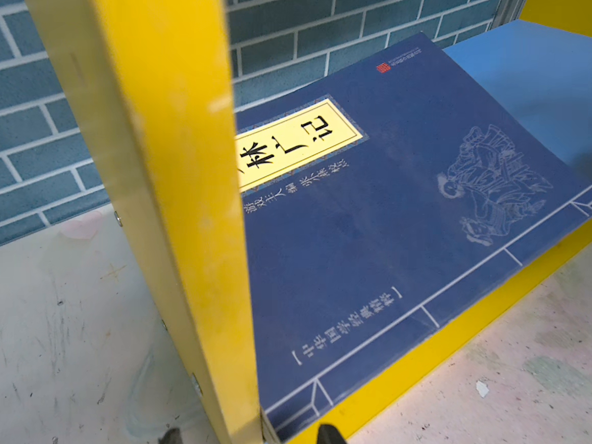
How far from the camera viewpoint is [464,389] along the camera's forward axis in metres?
0.301

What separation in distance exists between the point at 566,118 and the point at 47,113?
0.499m

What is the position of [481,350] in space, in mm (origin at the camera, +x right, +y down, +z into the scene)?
(162, 108, 327)

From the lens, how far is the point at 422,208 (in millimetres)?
160

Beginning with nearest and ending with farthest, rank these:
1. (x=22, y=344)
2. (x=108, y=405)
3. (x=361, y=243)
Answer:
(x=361, y=243) → (x=108, y=405) → (x=22, y=344)

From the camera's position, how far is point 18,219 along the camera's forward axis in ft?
1.332

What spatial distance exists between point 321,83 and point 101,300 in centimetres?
30.0

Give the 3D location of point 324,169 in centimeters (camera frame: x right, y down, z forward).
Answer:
(1.2, -2.2, 16.6)

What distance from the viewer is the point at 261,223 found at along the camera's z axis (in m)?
0.144

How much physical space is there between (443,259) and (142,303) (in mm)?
297

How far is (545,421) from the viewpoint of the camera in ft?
0.948

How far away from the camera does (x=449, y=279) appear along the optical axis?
14.2cm

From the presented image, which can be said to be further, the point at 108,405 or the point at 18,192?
the point at 18,192

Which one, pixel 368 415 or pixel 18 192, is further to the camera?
pixel 18 192

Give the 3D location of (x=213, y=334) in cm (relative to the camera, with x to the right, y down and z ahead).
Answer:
(-1.6, 2.1, 6.5)

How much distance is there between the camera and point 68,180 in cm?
41.9

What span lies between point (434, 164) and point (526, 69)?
0.876ft

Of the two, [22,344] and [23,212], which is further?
[23,212]

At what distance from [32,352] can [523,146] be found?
408 millimetres

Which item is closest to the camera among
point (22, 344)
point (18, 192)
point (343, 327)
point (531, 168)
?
point (343, 327)

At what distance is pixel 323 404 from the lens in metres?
0.109

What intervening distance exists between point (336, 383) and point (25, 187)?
0.458 metres

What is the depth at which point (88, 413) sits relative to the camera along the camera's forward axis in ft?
0.861
